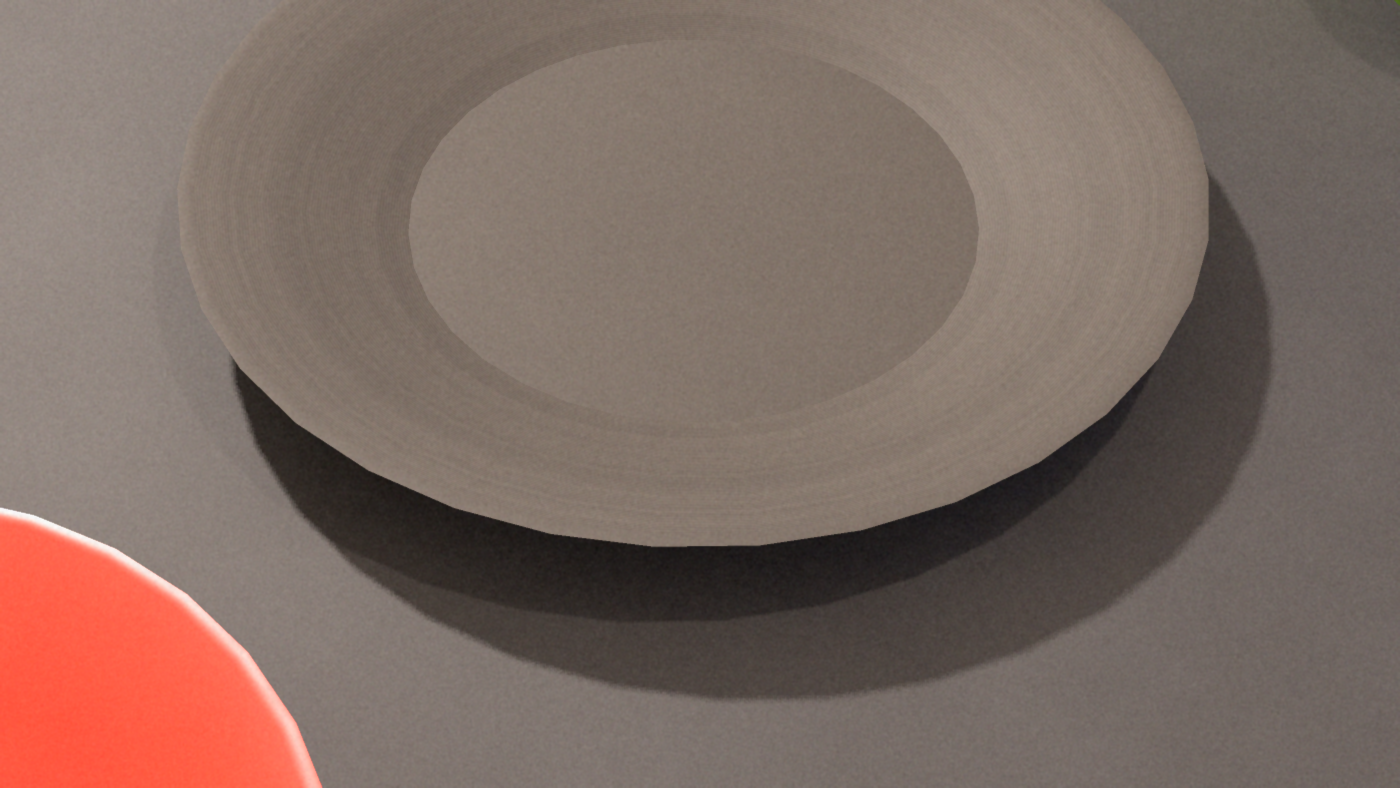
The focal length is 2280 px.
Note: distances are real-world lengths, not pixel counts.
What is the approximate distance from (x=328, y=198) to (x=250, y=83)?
33 mm

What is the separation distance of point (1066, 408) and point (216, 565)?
156 millimetres

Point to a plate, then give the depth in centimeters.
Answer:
(694, 248), 46.4 centimeters

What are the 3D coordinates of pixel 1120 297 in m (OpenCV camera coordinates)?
(0.080, -0.018, 0.437)

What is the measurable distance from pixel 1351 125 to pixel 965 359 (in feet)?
0.401

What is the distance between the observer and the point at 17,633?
0.380m

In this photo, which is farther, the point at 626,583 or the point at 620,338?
the point at 620,338

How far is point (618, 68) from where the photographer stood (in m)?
0.504

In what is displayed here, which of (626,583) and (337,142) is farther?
(337,142)

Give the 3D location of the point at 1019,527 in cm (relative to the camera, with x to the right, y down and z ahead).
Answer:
(5.8, 2.4, 41.8)

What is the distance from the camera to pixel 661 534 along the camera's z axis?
390mm

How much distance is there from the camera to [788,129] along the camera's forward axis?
1.607 feet

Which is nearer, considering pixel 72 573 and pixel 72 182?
pixel 72 573

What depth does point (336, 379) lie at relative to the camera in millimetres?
421

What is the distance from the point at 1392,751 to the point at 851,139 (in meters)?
0.176

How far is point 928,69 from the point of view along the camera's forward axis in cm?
49.9

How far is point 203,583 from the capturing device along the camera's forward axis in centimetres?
40.8

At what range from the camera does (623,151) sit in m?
0.484
